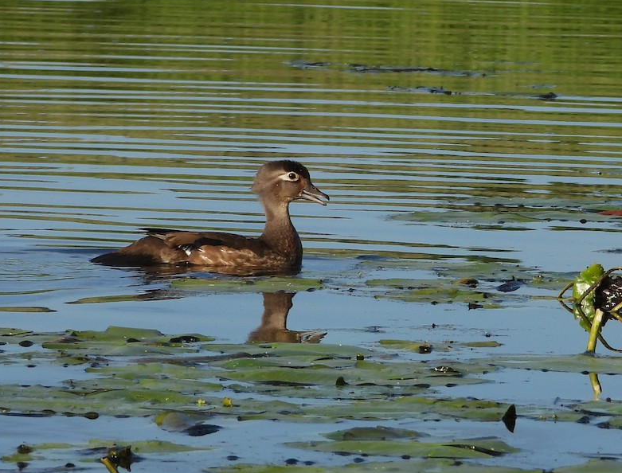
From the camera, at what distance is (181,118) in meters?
35.3

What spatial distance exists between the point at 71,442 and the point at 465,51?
30888 mm

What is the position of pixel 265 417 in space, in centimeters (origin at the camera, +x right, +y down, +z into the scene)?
(-19, 75, 1451)

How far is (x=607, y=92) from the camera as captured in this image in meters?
39.7

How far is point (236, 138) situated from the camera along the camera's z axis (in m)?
32.7

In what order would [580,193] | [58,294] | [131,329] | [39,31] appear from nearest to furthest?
[131,329]
[58,294]
[580,193]
[39,31]

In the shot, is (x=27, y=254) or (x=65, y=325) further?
(x=27, y=254)

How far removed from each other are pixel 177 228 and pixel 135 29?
75.5 feet

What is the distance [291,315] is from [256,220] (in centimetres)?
639

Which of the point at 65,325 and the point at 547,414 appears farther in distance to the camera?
the point at 65,325

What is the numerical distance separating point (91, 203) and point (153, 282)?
5.35 m

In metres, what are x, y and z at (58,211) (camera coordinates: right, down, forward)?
(-1.88, -0.19, 26.19)

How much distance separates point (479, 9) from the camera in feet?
170

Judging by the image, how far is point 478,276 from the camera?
2130 cm

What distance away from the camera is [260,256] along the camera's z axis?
2281 centimetres

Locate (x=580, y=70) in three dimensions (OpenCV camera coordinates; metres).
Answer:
(3.25, -2.00, 42.48)

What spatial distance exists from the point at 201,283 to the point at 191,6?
30796 mm

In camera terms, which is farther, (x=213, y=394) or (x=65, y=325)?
(x=65, y=325)

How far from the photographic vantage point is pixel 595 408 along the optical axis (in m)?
15.3

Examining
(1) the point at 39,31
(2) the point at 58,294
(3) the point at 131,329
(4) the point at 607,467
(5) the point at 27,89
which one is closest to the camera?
(4) the point at 607,467

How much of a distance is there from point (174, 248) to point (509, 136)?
11.7m

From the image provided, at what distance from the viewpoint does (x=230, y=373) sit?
630 inches

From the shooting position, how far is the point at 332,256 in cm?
2366
